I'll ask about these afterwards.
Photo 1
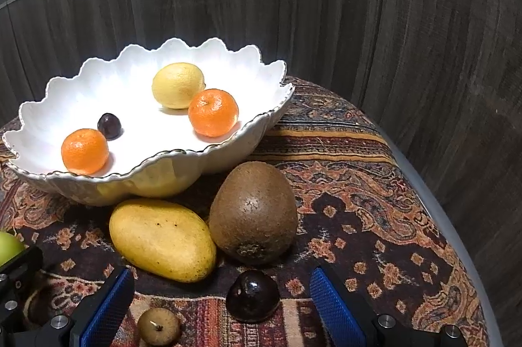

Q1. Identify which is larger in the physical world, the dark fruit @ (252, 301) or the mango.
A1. the mango

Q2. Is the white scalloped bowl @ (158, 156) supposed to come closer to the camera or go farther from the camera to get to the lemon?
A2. farther

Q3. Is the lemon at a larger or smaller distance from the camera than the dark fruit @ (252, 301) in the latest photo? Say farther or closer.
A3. farther

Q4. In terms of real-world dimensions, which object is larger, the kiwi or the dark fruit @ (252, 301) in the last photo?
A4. the kiwi

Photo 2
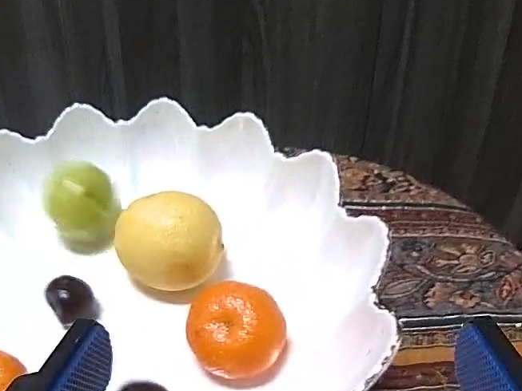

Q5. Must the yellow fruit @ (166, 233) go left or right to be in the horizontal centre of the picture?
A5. right

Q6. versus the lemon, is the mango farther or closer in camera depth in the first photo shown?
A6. closer

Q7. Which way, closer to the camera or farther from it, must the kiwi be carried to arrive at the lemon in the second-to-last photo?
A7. farther

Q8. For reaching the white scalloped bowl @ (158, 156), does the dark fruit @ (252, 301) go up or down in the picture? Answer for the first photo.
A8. up

